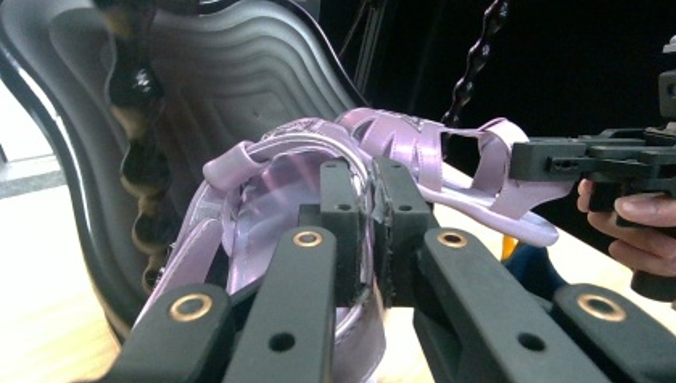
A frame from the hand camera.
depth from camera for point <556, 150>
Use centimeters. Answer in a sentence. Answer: Its depth is about 20.3cm.
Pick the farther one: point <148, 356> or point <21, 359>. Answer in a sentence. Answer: It's point <21, 359>.
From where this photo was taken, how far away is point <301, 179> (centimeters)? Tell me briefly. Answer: About 13.9cm from the camera.
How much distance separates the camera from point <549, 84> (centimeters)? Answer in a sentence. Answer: That's 109.3cm.
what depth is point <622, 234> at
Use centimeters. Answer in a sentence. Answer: The camera is 23.0cm from point <622, 234>.
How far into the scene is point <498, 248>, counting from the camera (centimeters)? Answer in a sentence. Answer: Point <498, 248> sits about 45.8cm away.
